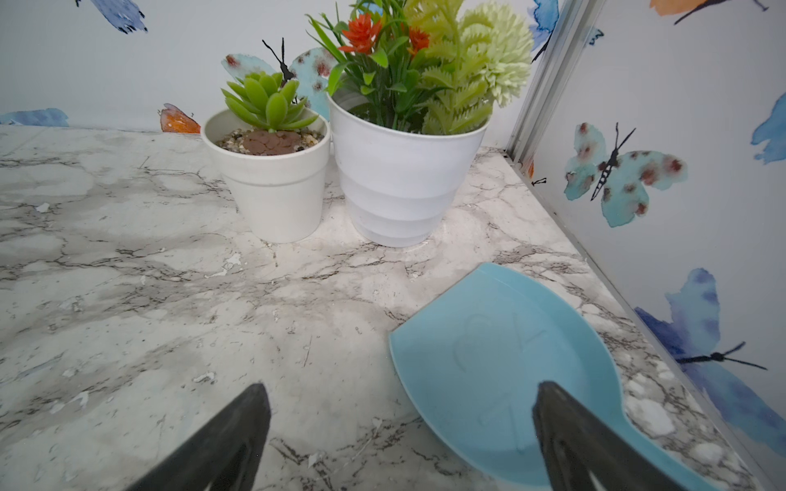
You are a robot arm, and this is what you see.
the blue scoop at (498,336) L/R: right
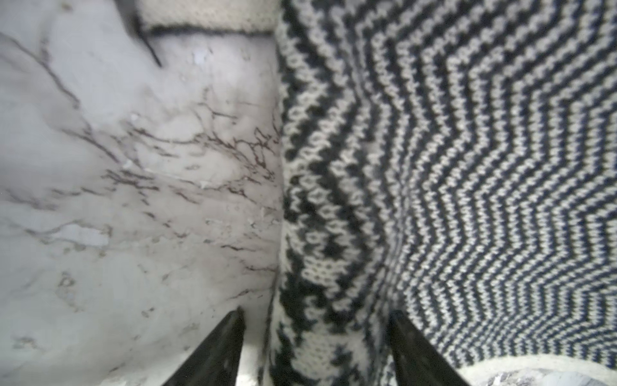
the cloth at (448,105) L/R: right
